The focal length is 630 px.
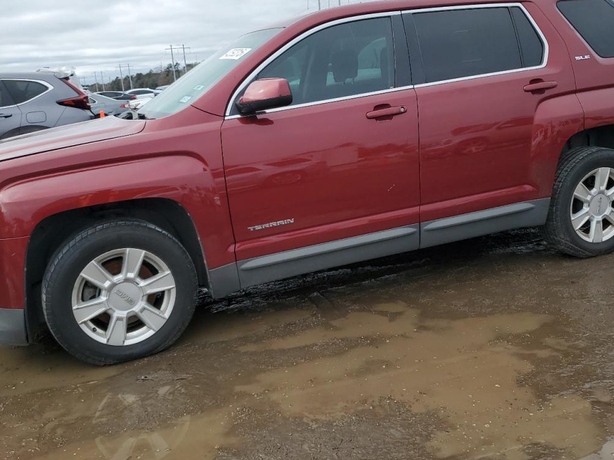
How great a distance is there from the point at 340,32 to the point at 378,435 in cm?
232

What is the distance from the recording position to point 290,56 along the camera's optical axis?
3.59 meters

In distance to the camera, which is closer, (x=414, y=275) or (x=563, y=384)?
(x=563, y=384)

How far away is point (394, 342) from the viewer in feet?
11.0

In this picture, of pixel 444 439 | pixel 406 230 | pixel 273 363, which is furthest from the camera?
pixel 406 230

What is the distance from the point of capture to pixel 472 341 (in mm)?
3309

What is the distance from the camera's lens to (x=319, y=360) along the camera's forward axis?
3.23 meters

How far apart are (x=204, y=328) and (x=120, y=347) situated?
59 centimetres

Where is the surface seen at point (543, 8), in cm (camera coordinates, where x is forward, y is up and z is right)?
(416, 148, 159)

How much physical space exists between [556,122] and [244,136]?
2.07 m

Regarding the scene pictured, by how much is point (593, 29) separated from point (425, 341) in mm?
2542

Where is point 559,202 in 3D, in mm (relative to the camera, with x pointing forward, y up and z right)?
(4164, 186, 1688)

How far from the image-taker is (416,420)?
262 cm

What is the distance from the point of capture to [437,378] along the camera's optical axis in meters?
2.95

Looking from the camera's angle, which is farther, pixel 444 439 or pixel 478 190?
pixel 478 190

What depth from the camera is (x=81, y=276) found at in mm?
3193

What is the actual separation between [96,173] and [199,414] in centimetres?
131

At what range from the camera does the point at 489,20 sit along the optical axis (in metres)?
4.04

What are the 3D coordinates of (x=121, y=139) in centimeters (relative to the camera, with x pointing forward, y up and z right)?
(326, 47, -96)

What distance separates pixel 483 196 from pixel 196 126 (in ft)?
6.10

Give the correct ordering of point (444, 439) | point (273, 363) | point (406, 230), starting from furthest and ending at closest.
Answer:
point (406, 230) → point (273, 363) → point (444, 439)

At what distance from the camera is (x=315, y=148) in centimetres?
349

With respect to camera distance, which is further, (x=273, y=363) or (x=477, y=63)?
(x=477, y=63)
